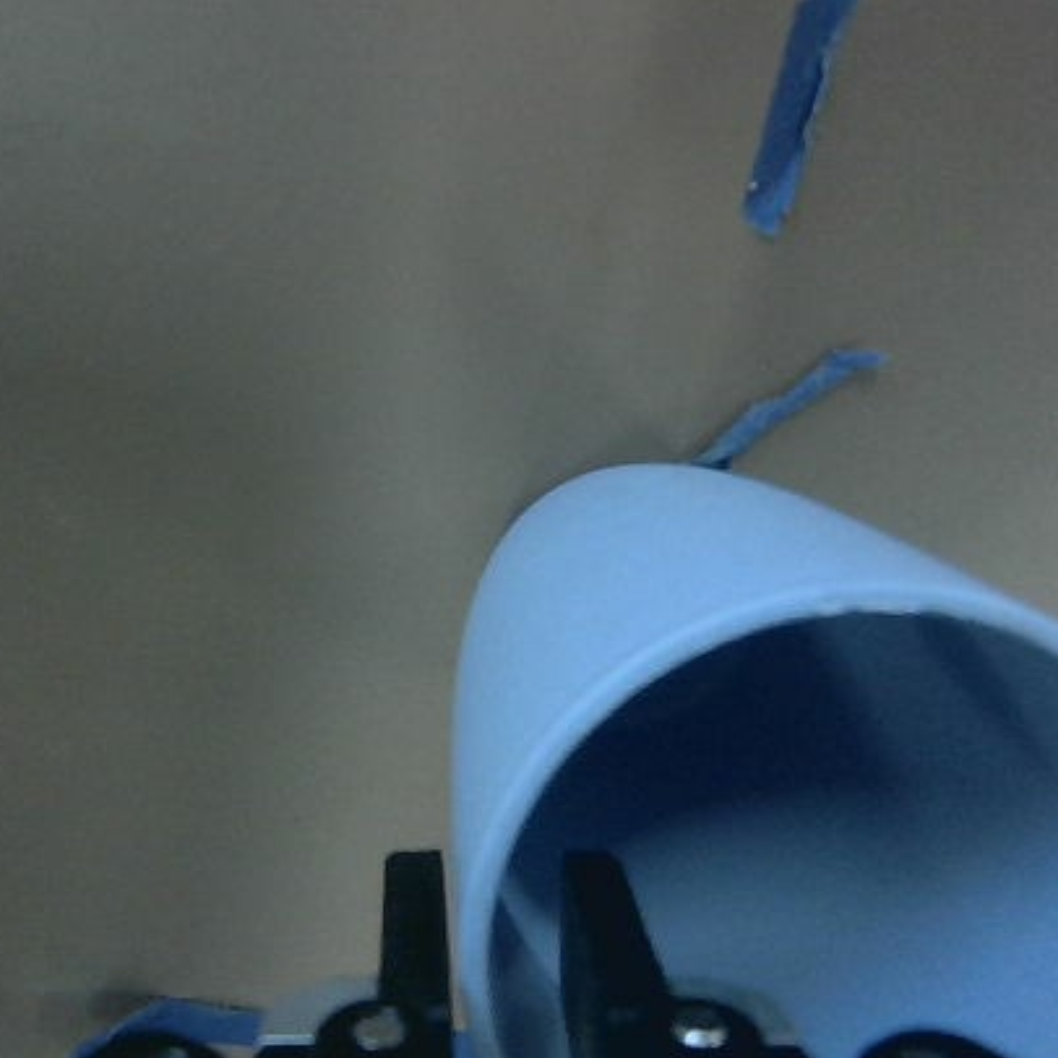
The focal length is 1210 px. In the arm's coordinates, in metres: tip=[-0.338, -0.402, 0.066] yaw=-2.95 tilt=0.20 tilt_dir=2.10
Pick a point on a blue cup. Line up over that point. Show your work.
Blue cup: pixel (689, 600)
Spot straight below the gripper: (499, 932)
Error right in the image: about 0.020 m
Error up in the image: about 0.050 m
Image right, in the arm's axes = (cos(yaw), sin(yaw)) = (cos(-2.95), sin(-2.95)) = (-0.982, -0.190)
Image up, in the arm's axes = (-sin(yaw), cos(yaw)) = (0.190, -0.982)
Move = error right * image right + error up * image up = 0.020 * (-0.982, -0.190) + 0.050 * (0.190, -0.982) = (-0.010, -0.053) m
New position = tip + move = (-0.338, -0.402) + (-0.010, -0.053) = (-0.348, -0.455) m
Length of the move = sqrt((-0.010)^2 + (-0.053)^2) = 0.054 m
Lined up before the move (within 0.02 m)? 0.054 >= 0.02, so no
